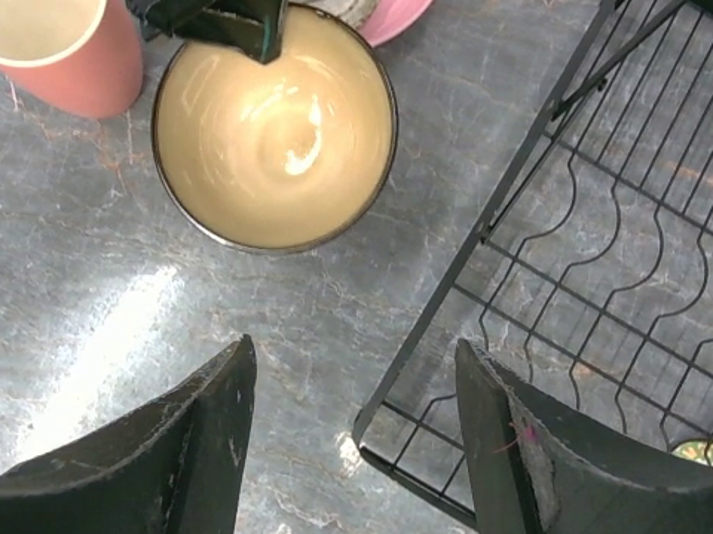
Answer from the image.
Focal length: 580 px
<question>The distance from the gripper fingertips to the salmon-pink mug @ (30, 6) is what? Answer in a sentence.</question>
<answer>Right now, the salmon-pink mug @ (30, 6) is 329mm from the gripper tips.</answer>
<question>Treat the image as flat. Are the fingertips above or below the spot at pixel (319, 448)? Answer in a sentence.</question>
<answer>In the image, the fingertips are above the spot at pixel (319, 448).</answer>
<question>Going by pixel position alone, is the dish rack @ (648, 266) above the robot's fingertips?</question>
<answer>Yes.</answer>
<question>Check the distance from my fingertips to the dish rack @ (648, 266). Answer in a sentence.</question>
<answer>The dish rack @ (648, 266) is located 338mm from the end effector's fingertips.</answer>
